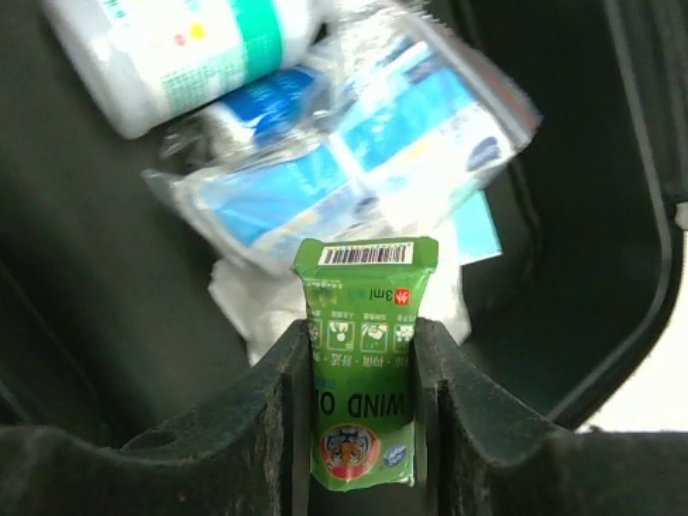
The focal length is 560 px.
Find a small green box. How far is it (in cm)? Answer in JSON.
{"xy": [364, 284], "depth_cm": 12.5}
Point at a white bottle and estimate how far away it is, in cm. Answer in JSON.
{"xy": [192, 24], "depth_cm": 15.2}
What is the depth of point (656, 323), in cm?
22.7
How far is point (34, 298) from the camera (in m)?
0.180
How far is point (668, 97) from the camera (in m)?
0.204
